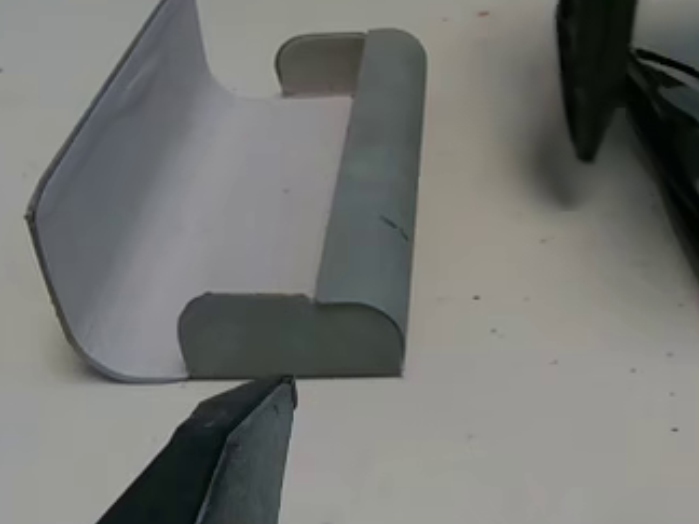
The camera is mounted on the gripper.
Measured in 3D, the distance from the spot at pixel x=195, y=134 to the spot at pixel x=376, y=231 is 11 centimeters.
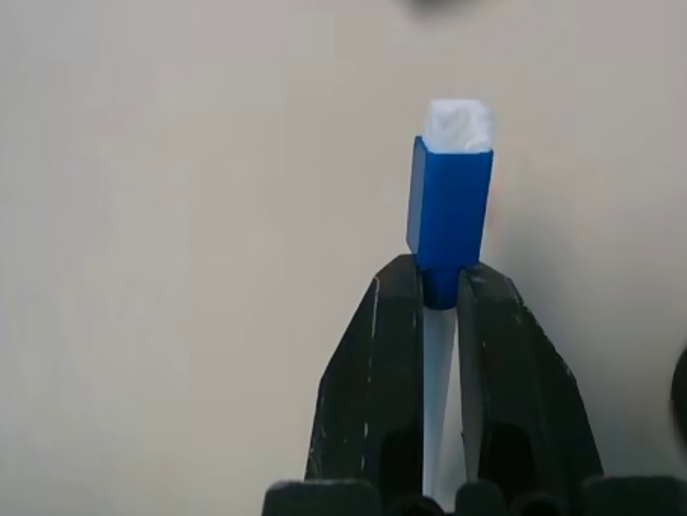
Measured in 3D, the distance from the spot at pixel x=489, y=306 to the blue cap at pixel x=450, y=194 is 2 centimeters.
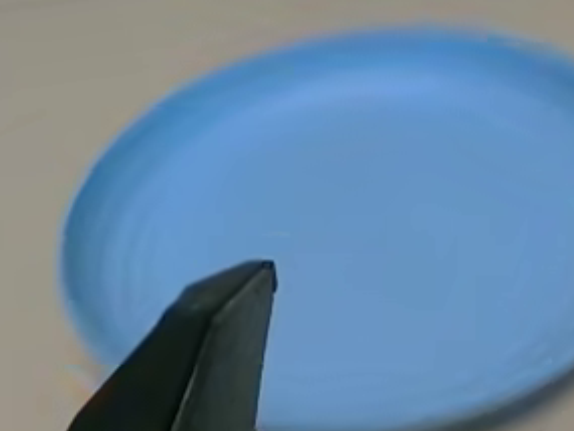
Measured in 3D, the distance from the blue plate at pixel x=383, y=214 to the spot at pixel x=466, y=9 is 16 centimeters.
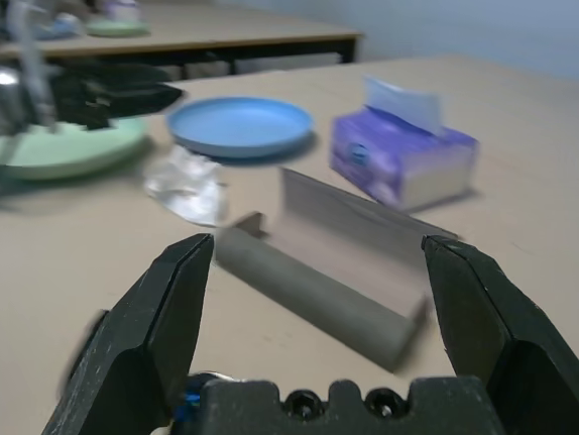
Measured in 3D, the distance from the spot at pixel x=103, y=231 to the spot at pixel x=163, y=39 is 101 centimeters.
